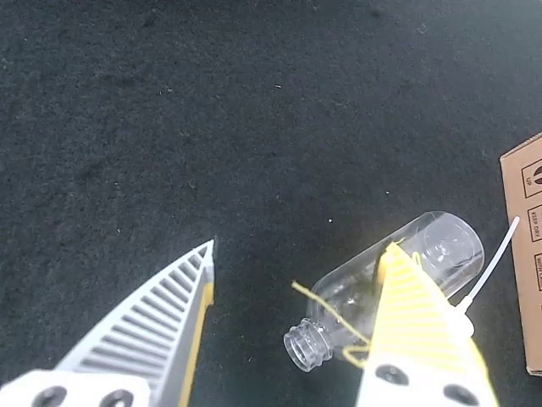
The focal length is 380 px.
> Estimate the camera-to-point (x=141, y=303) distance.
The camera is 100 mm from point (x=141, y=303).
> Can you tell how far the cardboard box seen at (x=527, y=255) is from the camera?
Somewhere near 238 mm.
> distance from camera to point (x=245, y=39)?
254 mm from the camera.
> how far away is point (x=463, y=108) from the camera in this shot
It's about 285 mm away.
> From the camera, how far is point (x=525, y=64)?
Point (x=525, y=64) sits about 329 mm away.
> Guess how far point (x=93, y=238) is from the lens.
I'd say 179 mm.
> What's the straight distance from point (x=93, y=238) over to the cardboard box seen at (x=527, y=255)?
It's about 249 mm.
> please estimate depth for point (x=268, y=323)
Its depth is about 185 mm.
